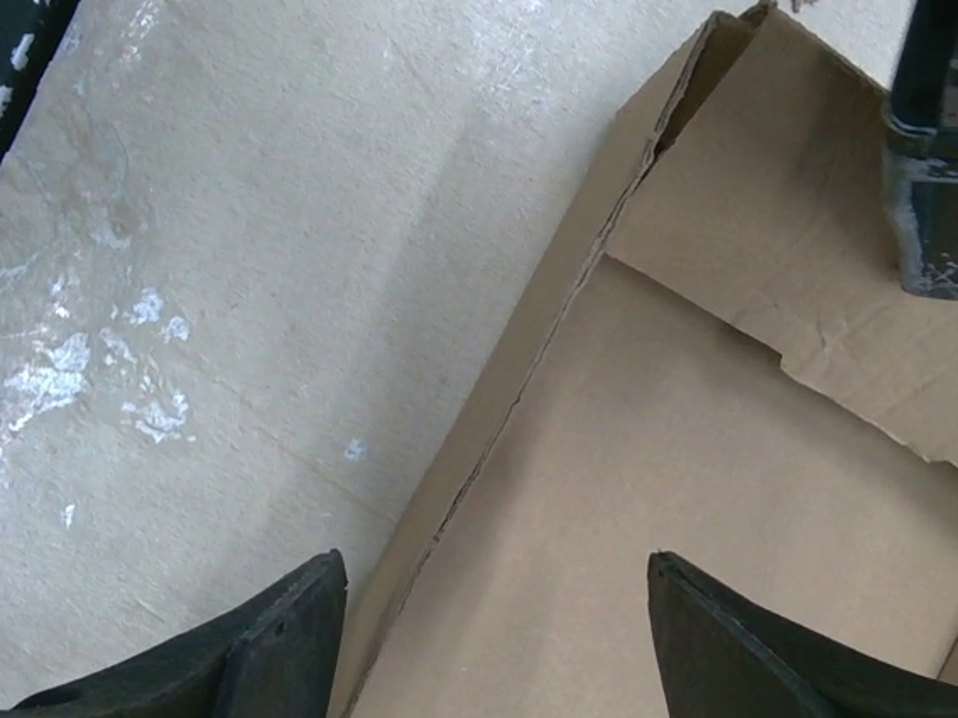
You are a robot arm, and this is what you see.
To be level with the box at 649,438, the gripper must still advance 0.052 meters.
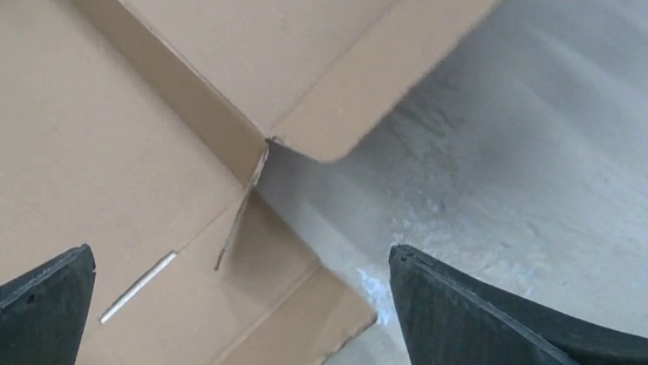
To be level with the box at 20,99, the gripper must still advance 0.190 meters.
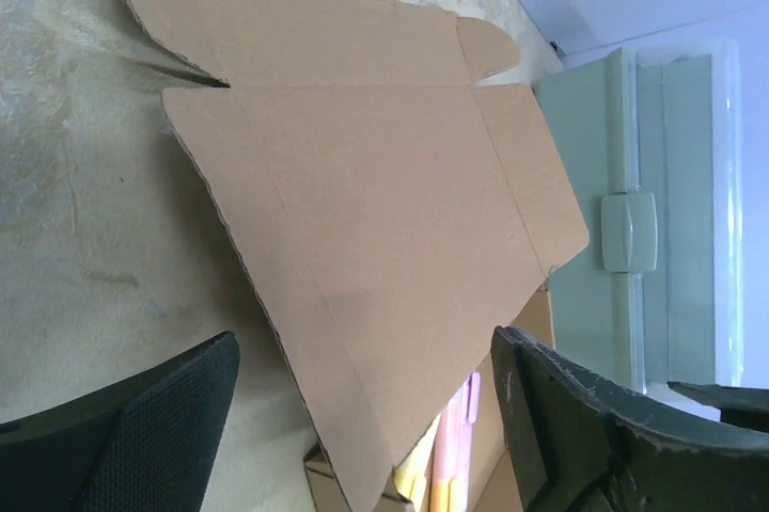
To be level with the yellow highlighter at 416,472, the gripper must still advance 0.016 meters.
